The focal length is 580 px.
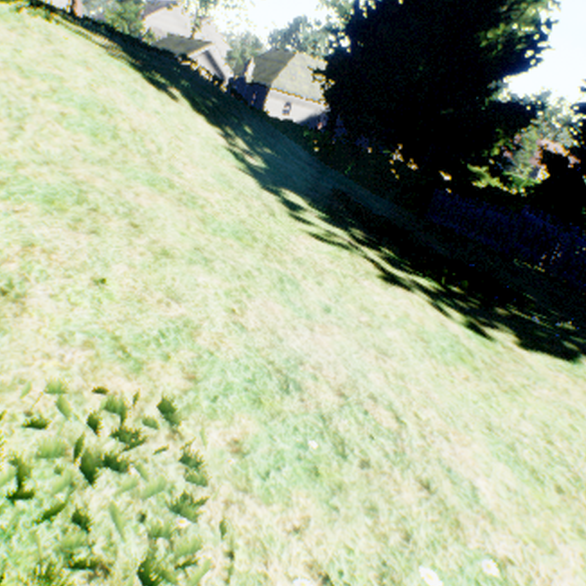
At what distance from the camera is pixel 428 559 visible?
7.16 feet

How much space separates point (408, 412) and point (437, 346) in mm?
1253

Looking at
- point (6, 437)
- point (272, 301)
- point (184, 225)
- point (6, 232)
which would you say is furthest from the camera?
point (184, 225)

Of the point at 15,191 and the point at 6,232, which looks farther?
the point at 15,191

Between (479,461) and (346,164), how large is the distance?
2479 centimetres

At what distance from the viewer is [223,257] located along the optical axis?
4029 millimetres

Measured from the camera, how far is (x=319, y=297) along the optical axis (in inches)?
164

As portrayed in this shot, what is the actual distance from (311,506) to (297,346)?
126 centimetres

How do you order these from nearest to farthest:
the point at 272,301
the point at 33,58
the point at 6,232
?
the point at 6,232, the point at 272,301, the point at 33,58

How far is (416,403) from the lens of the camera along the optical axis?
129 inches

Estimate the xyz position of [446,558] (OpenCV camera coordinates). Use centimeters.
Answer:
(57, 98, 224)

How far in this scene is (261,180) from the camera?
6.95 m

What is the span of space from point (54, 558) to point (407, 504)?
4.44 feet

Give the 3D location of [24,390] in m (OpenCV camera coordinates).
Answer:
(-0.97, 0.34, 2.11)

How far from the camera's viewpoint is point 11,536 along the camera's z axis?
1647 mm

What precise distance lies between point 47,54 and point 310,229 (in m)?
3.51

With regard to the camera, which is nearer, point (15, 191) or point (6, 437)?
point (6, 437)

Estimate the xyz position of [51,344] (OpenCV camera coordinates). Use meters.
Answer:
(-1.03, 0.21, 2.48)

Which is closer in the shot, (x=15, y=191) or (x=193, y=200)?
(x=15, y=191)

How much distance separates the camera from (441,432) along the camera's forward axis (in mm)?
3107

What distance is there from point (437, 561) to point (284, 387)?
41.2 inches

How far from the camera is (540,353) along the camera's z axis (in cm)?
527

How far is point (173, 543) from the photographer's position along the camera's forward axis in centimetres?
186
